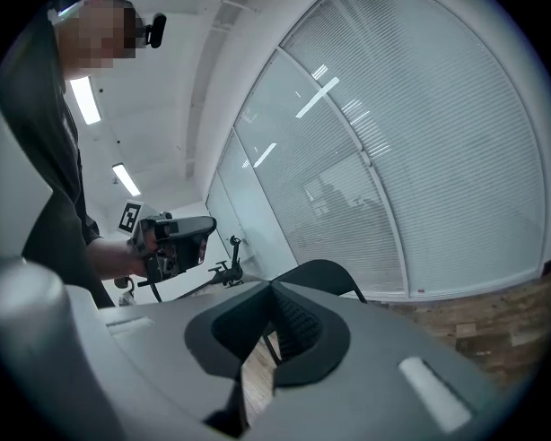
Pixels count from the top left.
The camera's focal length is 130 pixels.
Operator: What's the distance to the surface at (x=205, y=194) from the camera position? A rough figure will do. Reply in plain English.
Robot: About 3.73 metres from the camera.
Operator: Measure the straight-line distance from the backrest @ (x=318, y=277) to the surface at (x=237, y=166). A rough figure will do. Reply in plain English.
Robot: I get 1.99 metres.
